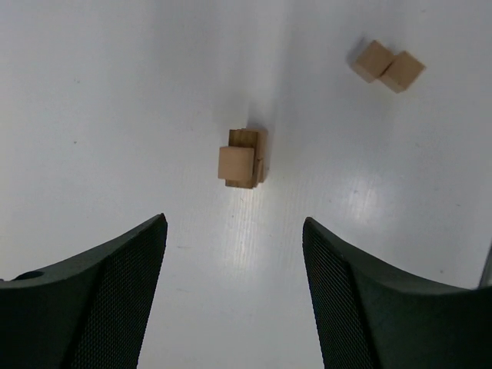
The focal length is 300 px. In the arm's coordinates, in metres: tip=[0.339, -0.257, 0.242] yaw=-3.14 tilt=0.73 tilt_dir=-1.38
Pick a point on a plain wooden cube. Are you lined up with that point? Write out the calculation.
Plain wooden cube: pixel (236, 161)
Spot straight below the gripper: (273, 169)
Error right in the image ≈ -0.027 m
Error up in the image ≈ 0.019 m
Image right, in the arm's axes = (cos(yaw), sin(yaw)) = (cos(-3.14), sin(-3.14)) = (-1.000, -0.002)
Image up, in the arm's axes = (-sin(yaw), cos(yaw)) = (0.002, -1.000)
Move = error right * image right + error up * image up = -0.027 * (-1.000, -0.002) + 0.019 * (0.002, -1.000) = (0.027, -0.019) m
New position = tip + move = (0.339, -0.257) + (0.027, -0.019) = (0.366, -0.276) m
Distance to move = sqrt(0.027^2 + (-0.019)^2) = 0.033 m
Lined up (within 0.02 m)? 0.033 >= 0.02, so no
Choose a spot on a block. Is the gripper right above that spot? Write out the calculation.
Block: pixel (377, 58)
Spot straight below the gripper: (273, 169)
Error right in the image ≈ 0.110 m
Error up in the image ≈ 0.126 m
Image right, in the arm's axes = (cos(yaw), sin(yaw)) = (cos(-3.14), sin(-3.14)) = (-1.000, -0.002)
Image up, in the arm's axes = (-sin(yaw), cos(yaw)) = (0.002, -1.000)
Move = error right * image right + error up * image up = 0.110 * (-1.000, -0.002) + 0.126 * (0.002, -1.000) = (-0.110, -0.126) m
New position = tip + move = (0.339, -0.257) + (-0.110, -0.126) = (0.229, -0.383) m
Distance to move = sqrt((-0.110)^2 + (-0.126)^2) = 0.167 m
Lined up (within 0.02 m)? 0.167 >= 0.02, so no
